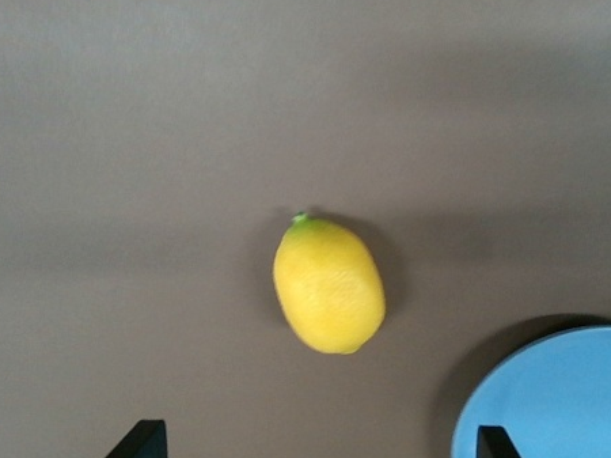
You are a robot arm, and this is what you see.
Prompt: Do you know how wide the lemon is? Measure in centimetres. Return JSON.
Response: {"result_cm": 6.2}

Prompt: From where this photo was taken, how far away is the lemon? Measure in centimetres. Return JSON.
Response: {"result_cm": 30.8}

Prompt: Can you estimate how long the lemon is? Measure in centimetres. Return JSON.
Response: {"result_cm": 9.3}

